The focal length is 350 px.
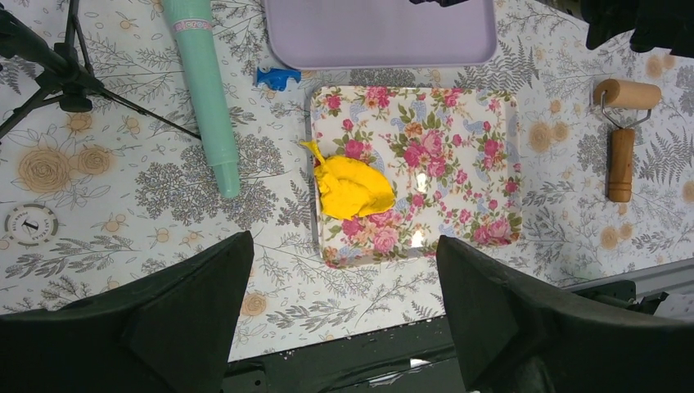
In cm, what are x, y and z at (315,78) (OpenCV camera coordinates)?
(-3.9, -14.3, 41.2)

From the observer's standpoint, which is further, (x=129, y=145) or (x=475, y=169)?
(x=475, y=169)

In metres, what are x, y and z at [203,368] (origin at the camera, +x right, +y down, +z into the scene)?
(-0.042, 0.048, 0.101)

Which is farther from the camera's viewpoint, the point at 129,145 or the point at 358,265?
the point at 358,265

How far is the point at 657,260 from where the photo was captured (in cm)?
61.7

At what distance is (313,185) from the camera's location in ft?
1.364

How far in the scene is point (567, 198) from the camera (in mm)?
544

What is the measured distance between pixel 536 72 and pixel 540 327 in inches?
21.65

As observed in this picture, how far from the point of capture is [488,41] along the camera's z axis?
1.582 ft

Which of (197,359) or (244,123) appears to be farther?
(244,123)

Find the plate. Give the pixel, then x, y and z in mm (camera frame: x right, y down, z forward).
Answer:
[442,147], at (124, -69, 464)

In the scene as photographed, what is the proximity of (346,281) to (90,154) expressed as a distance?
30.5 centimetres

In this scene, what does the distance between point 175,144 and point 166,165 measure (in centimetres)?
2.4

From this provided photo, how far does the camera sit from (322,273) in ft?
1.390

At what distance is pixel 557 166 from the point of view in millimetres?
535

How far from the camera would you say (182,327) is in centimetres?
8.8

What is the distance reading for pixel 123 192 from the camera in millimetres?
355

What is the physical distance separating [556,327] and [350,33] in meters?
0.422
